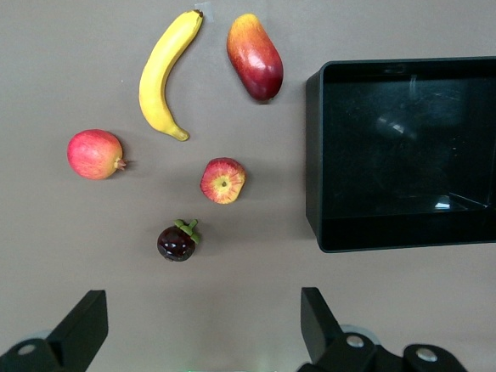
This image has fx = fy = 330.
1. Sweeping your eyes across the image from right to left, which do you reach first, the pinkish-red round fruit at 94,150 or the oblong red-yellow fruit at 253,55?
the oblong red-yellow fruit
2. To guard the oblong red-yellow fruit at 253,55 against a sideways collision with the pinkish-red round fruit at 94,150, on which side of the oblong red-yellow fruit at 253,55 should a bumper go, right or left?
left
